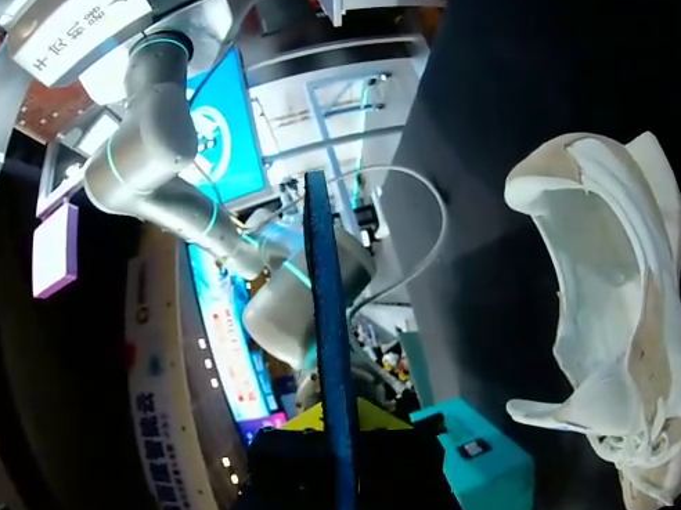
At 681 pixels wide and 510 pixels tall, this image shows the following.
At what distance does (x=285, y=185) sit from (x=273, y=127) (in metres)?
1.161

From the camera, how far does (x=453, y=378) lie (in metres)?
0.679

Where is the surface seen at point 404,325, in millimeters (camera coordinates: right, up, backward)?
(601, -652, -2631)

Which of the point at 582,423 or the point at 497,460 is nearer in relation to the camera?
the point at 582,423

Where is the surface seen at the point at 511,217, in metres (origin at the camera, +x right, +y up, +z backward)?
(0.208, 0.051, -0.314)

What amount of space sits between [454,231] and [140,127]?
525 millimetres

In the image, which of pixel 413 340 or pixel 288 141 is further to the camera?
pixel 288 141

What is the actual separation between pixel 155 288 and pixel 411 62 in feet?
18.299

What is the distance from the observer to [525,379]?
33.5 cm

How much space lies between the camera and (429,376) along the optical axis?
0.943 metres

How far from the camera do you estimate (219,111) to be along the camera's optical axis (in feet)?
4.730

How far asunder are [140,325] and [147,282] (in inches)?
34.38

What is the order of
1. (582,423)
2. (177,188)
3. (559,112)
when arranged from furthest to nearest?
(177,188), (559,112), (582,423)

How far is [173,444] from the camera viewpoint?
13.535ft

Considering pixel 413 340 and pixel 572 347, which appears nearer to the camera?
pixel 572 347

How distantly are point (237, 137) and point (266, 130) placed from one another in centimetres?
230.9

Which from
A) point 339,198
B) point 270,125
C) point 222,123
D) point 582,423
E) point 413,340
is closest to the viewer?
point 582,423

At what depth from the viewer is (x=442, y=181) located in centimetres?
48.9

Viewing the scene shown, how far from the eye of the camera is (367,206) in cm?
338.0

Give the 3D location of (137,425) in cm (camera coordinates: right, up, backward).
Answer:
(-412.7, -324.4, -406.9)

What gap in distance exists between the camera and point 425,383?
999 millimetres

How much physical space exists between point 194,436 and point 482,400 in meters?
5.774

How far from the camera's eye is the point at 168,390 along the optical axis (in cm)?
450.5
